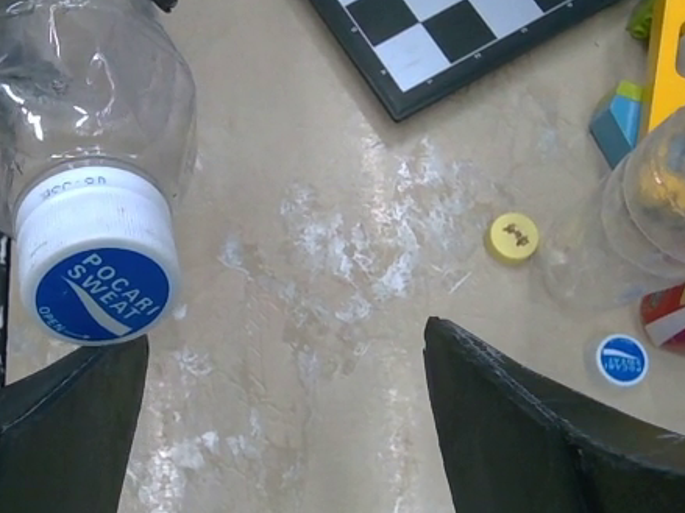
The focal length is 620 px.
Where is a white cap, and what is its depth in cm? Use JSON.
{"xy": [99, 273], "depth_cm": 11.0}
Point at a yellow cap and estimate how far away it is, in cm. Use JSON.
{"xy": [512, 236], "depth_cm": 36.4}
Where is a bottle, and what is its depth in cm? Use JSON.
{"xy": [72, 109], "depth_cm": 12.4}
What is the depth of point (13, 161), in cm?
12.3
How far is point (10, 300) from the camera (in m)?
0.378
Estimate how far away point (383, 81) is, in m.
0.381
